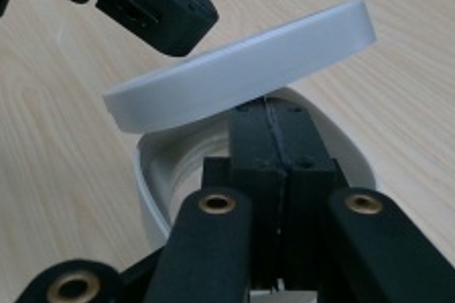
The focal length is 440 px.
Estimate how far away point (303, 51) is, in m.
0.096
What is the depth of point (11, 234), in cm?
23.8
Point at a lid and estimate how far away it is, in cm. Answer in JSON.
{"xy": [244, 66], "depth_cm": 9.5}
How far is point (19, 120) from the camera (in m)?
0.291
